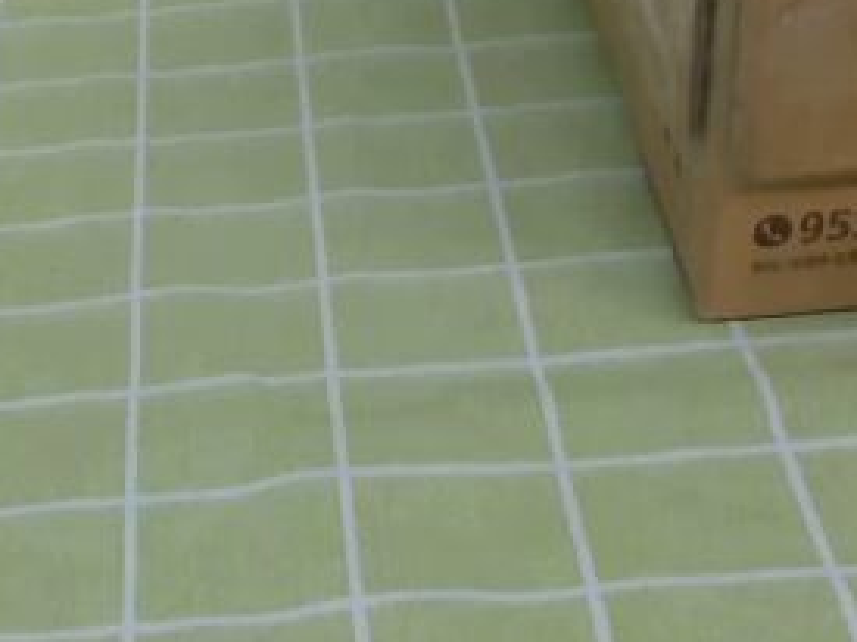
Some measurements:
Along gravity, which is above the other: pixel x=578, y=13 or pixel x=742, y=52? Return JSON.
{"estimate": "pixel x=742, y=52"}
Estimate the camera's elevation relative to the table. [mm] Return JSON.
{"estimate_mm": 271}
